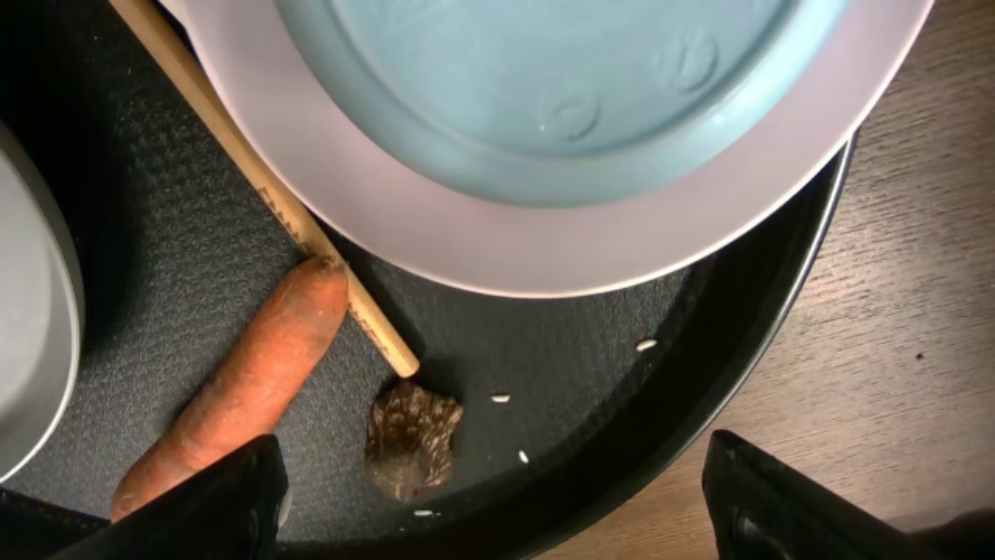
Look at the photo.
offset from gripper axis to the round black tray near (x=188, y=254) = 9cm to the left, then 1cm up
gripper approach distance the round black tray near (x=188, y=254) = 7cm
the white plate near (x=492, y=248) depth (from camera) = 11cm
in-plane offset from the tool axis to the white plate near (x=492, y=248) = 0cm to the left, then 3cm up
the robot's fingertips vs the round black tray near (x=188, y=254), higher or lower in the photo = lower
